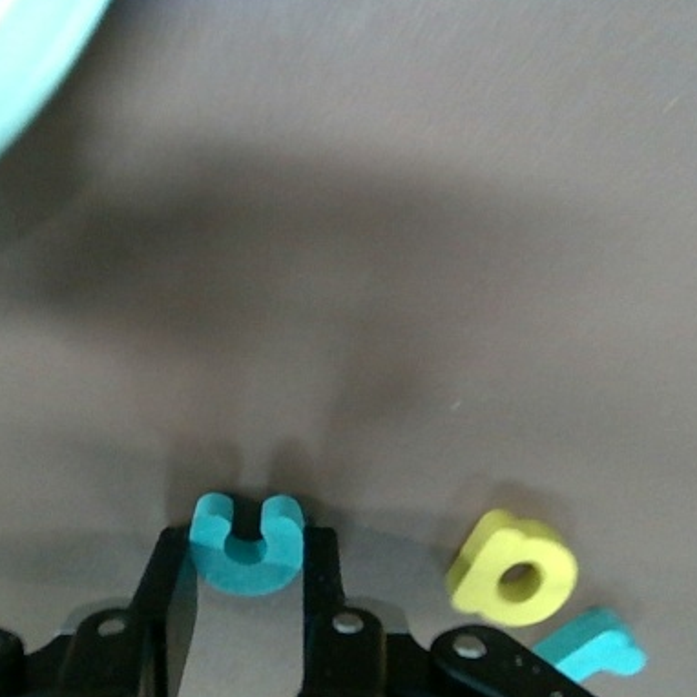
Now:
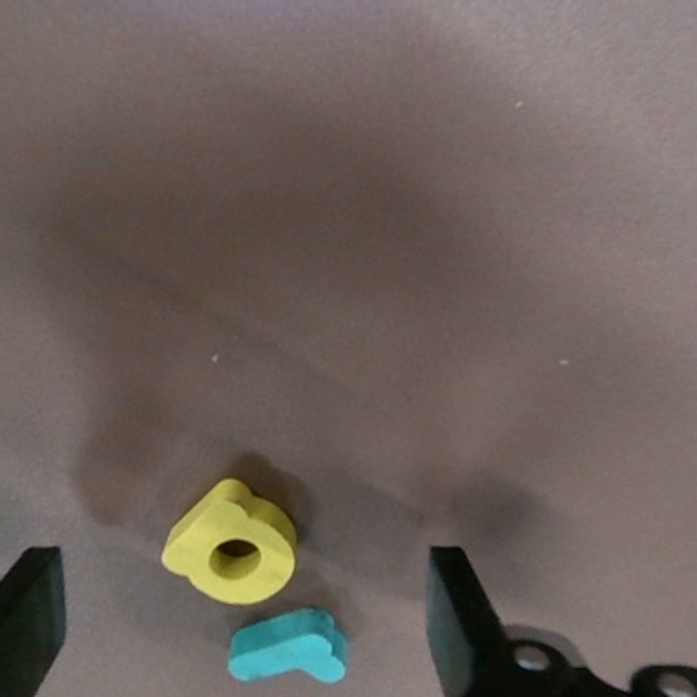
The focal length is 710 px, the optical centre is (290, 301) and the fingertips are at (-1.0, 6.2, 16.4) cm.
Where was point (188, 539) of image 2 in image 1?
[473, 576]
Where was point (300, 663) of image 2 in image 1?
[601, 663]
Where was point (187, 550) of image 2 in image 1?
[474, 587]
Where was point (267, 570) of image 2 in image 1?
[552, 583]
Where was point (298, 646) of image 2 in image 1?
[594, 648]
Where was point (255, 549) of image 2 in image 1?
[535, 567]
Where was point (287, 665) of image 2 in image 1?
[590, 668]
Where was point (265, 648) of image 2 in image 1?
[566, 658]
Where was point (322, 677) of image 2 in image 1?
[626, 672]
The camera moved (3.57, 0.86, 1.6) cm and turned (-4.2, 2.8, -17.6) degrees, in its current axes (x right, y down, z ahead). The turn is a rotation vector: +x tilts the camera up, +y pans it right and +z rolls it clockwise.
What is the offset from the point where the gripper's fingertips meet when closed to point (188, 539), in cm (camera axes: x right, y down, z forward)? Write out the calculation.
In image 1: (473, 576)
Lens distortion: small
Corrected for the turn = (473, 576) rotated by (4.2, -2.8, 17.6) degrees = (352, 552)
Parallax in x = 352 − 188 = 164 px
Pixels from centre = 352 − 290 = 62 px
Depth = (focal length × move right − pixels from centre × move ahead) / parallax = (710 × 3.57 − 62 × 1.6) / 164 = (2534.7 − 99.2) / 164 = 2435.5 / 164 = 14.9 cm
Right of the camera = (x − centre x) × depth / focal length = (188 − 290) × 14.9 / 710 = -2.1 cm
Down from the camera = (y − centre y) × depth / focal length = (539 − 301) × 14.9 / 710 = 5.0 cm
Offset = (right, down, depth) − fingertips = (-2.1, 5.0, 14.9) − (-1.0, 6.2, 16.4) = (-1.1, -1.2, -1.5) cm
Between the fingers? maybe
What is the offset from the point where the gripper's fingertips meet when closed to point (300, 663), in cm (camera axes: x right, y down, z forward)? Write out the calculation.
In image 1: (601, 663)
Lens distortion: small
Corrected for the turn = (601, 663) rotated by (4.2, -2.8, 17.6) degrees = (442, 662)
Parallax in x = 442 − 300 = 142 px
Pixels from centre = 442 − 290 = 152 px
Depth = (focal length × move right − pixels from centre × move ahead) / parallax = (710 × 3.57 − 152 × 1.6) / 142 = (2534.7 − 243.2) / 142 = 2291.5 / 142 = 16.1 cm
Right of the camera = (x − centre x) × depth / focal length = (300 − 290) × 16.1 / 710 = 0.2 cm
Down from the camera = (y − centre y) × depth / focal length = (663 − 301) × 16.1 / 710 = 8.2 cm
Offset = (right, down, depth) − fingertips = (0.2, 8.2, 16.1) − (-1.0, 6.2, 16.4) = (1.2, 2.0, -0.3) cm
Between the fingers? no
